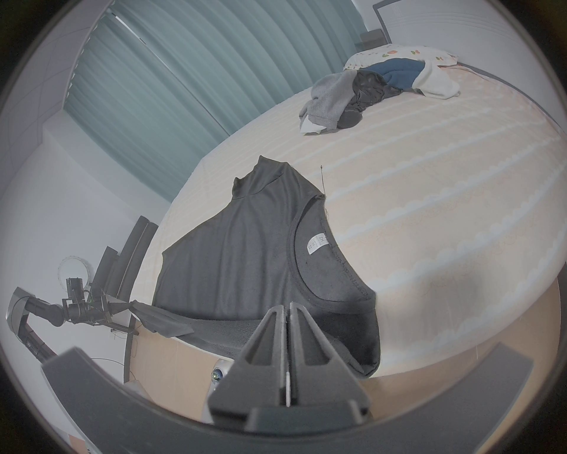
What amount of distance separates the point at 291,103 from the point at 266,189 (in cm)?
81.4

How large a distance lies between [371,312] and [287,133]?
56.0 cm

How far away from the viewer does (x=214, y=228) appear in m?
0.384

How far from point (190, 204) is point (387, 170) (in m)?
0.758

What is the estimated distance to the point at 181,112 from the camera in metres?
1.184

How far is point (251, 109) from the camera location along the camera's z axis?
1.248 m

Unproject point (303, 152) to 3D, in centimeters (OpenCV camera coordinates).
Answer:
(5.2, -18.9, 36.4)

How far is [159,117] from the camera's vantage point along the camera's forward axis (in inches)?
45.62

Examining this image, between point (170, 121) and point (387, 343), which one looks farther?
point (170, 121)

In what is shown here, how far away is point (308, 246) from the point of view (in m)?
0.215

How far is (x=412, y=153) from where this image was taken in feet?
0.641

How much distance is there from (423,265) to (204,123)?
1.918m

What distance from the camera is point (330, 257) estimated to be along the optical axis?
18.9 centimetres

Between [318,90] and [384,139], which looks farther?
[318,90]

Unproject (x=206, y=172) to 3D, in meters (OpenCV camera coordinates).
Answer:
(-0.469, -0.334, 0.848)

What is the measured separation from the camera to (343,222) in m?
0.208

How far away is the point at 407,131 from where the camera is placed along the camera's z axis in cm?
22.3

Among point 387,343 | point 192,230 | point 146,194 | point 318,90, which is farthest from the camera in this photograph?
point 146,194

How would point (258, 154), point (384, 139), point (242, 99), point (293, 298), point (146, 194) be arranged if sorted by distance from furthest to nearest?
point (146, 194) > point (242, 99) > point (258, 154) > point (384, 139) > point (293, 298)

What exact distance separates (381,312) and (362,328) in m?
0.026

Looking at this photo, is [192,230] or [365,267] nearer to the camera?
[365,267]

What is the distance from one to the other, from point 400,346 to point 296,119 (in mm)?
716

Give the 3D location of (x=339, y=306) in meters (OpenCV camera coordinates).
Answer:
(0.060, 0.085, 0.148)
